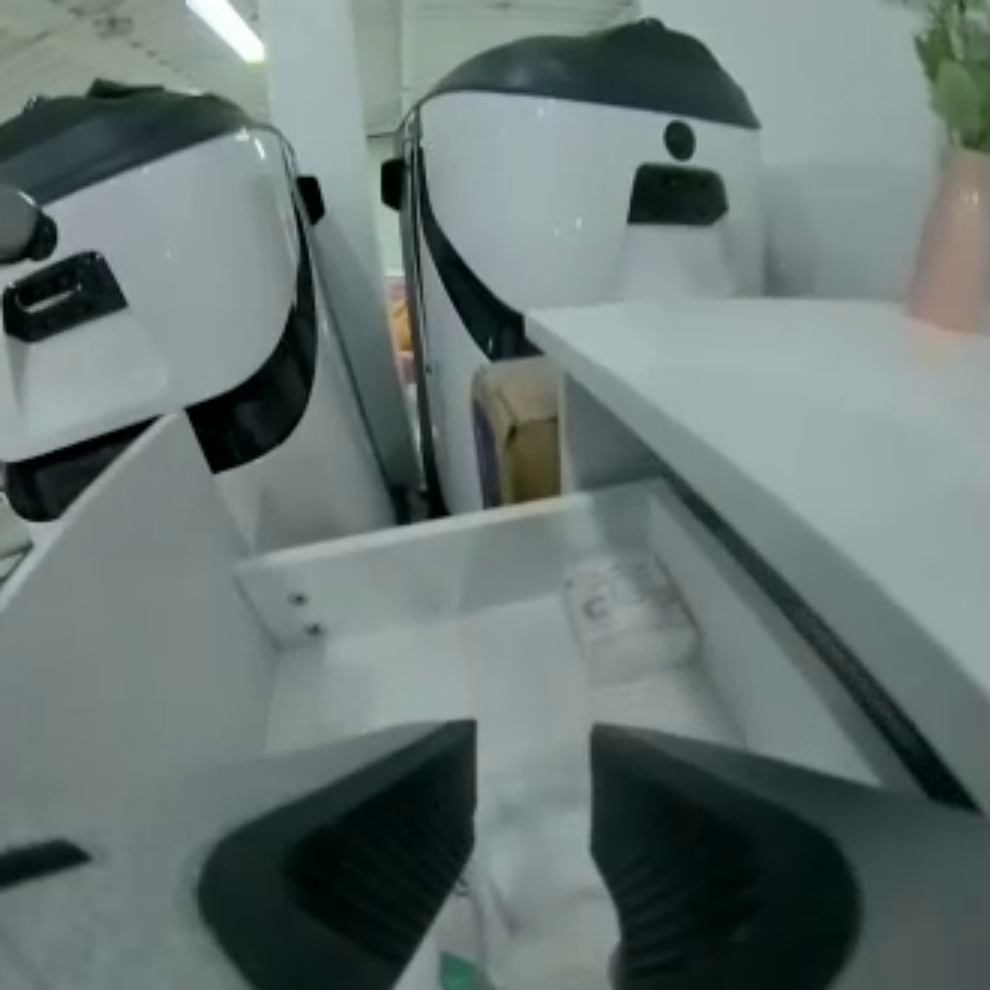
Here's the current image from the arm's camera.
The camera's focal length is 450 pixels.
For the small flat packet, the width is 0.070 m.
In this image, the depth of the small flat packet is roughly 0.263 m.
